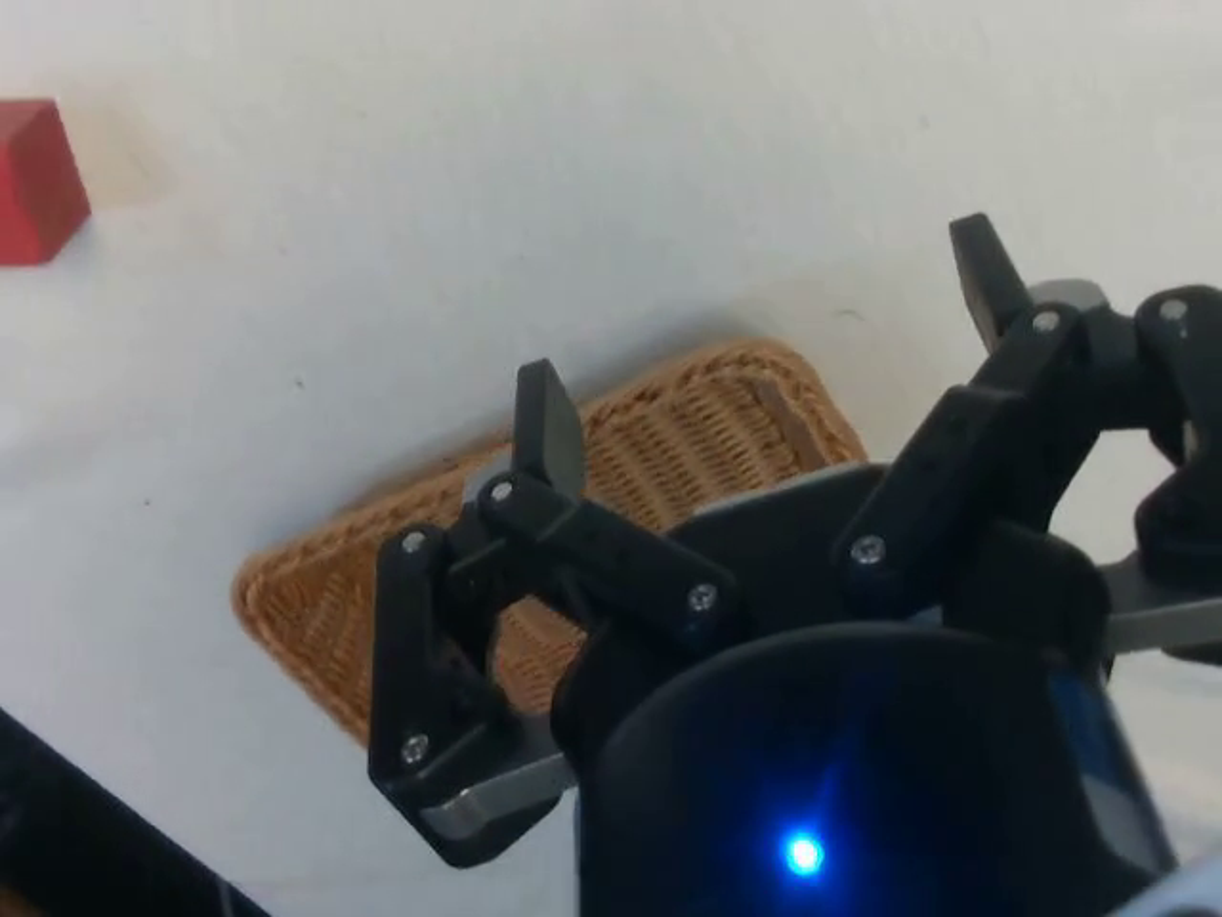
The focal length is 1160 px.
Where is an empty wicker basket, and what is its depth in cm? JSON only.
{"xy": [659, 459], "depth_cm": 56.1}
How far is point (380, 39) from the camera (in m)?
0.449
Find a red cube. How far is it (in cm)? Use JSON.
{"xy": [33, 180], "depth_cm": 44.3}
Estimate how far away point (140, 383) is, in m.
0.546
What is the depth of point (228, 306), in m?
0.521
